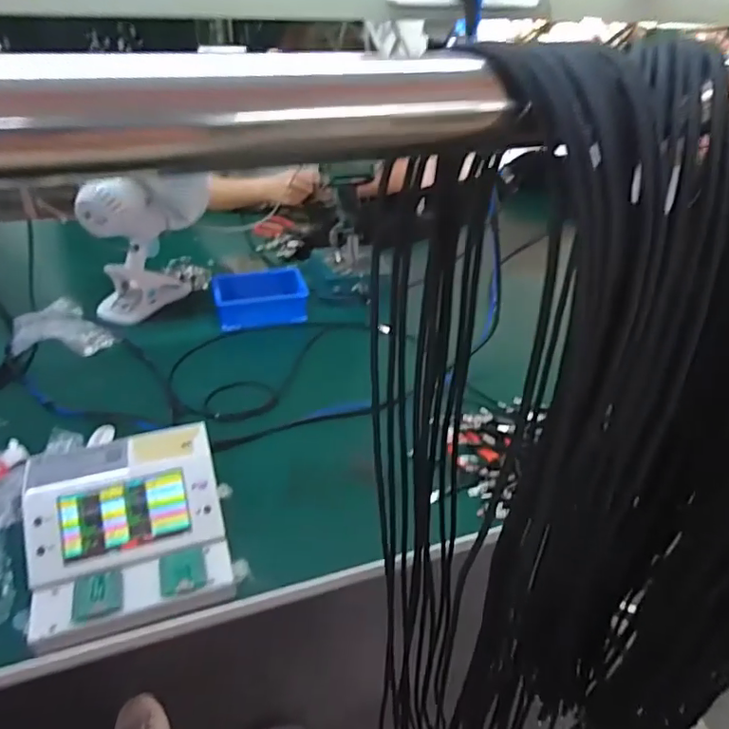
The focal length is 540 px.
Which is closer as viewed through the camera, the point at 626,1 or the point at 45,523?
the point at 45,523

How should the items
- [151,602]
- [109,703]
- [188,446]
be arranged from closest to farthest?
[151,602]
[188,446]
[109,703]

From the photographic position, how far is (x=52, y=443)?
0.655m

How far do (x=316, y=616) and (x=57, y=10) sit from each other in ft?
3.608

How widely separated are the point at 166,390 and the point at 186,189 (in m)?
0.331

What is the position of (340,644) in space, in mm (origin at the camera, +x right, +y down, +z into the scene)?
(-51, 586, 1136)

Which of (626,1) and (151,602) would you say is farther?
(626,1)

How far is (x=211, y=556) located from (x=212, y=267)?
0.659m

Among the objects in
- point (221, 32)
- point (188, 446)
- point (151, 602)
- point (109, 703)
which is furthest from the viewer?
point (221, 32)

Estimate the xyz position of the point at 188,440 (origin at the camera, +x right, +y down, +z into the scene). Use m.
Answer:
(-0.182, 0.079, 0.564)

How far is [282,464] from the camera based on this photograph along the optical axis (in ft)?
2.210

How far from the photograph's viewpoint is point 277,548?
0.578 meters

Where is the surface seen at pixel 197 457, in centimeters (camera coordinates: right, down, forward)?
(-16.9, 9.5, 55.2)

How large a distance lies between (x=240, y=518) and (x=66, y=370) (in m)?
0.374

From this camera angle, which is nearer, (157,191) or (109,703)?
(157,191)

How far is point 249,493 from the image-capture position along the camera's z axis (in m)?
0.623

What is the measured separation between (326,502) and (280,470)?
2.77 inches

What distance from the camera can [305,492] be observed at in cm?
65.0

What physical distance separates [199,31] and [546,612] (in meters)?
1.687

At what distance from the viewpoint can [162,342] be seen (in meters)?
0.852

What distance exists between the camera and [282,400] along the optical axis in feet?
2.447

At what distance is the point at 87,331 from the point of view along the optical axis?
2.702 feet

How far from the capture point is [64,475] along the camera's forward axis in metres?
0.521
